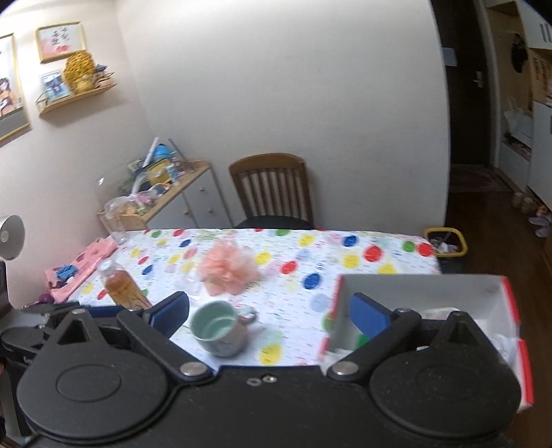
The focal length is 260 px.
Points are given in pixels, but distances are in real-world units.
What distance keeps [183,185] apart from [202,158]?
27.2 centimetres

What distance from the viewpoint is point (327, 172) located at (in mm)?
1210

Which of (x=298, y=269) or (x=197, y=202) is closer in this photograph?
(x=298, y=269)

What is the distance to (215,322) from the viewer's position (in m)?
0.435

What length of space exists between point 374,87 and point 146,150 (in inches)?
48.76

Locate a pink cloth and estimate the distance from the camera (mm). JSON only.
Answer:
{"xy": [83, 265], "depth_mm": 804}

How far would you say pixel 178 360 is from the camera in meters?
0.063

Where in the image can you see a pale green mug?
[221,327]

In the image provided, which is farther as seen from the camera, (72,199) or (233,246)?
(72,199)

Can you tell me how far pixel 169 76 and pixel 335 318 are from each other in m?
1.388

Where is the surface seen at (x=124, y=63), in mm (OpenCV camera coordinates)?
(-849, -995, 1055)

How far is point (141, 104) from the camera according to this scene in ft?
4.066

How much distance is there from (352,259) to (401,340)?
467 mm

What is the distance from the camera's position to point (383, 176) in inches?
44.46

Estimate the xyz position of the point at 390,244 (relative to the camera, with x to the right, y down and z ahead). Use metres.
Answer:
(0.264, 0.020, 0.530)

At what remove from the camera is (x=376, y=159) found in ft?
3.586

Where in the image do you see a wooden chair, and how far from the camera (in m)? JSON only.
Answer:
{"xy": [273, 190], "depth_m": 1.329}

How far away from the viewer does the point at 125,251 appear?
82.1cm

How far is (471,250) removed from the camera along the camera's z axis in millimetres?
1280

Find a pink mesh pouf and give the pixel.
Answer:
(228, 265)

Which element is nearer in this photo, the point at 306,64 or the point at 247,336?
the point at 247,336
